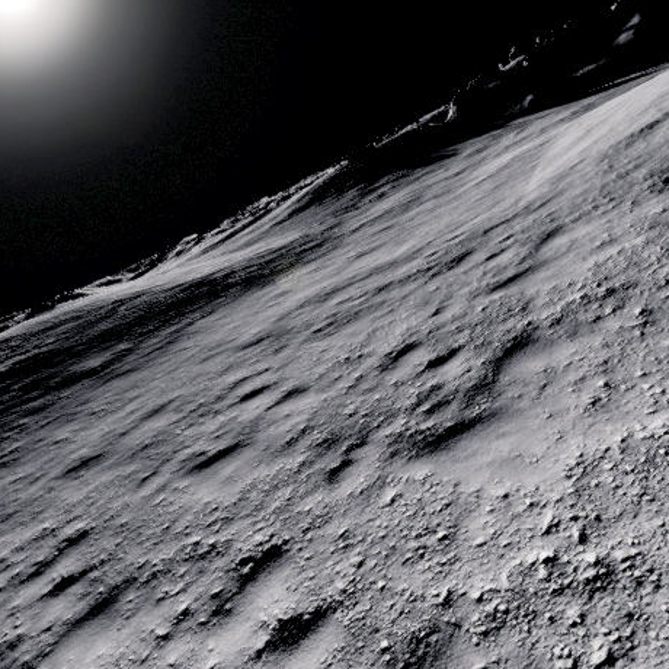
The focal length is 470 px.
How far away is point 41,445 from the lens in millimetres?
12402

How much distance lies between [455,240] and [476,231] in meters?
0.56

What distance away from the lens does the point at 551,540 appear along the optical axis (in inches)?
125

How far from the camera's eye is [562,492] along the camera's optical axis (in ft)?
11.5

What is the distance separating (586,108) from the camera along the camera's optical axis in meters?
21.9

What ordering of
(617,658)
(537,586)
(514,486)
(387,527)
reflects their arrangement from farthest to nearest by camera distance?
(387,527)
(514,486)
(537,586)
(617,658)

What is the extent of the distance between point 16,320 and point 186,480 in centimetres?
4821

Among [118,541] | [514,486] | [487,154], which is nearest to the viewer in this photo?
[514,486]

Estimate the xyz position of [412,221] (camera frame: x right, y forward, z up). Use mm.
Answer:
(2953, 17425, 4188)

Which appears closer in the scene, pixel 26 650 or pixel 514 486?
pixel 514 486

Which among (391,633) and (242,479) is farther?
(242,479)

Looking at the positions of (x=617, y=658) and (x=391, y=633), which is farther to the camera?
(x=391, y=633)

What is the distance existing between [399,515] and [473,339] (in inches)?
130

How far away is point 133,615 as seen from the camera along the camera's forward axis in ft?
16.1

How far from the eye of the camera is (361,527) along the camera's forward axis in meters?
4.37

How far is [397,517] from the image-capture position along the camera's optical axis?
4.23m

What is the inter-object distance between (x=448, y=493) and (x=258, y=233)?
109 feet

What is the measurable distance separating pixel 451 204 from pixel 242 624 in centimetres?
1560

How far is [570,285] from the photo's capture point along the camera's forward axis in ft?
21.5

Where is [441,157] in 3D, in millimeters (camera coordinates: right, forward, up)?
(7112, 30718, 11580)

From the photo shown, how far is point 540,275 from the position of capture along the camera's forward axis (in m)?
7.48

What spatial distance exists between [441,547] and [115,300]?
27.6m

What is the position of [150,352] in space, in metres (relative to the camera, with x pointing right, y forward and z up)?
(-6.24, 16.42, -0.65)
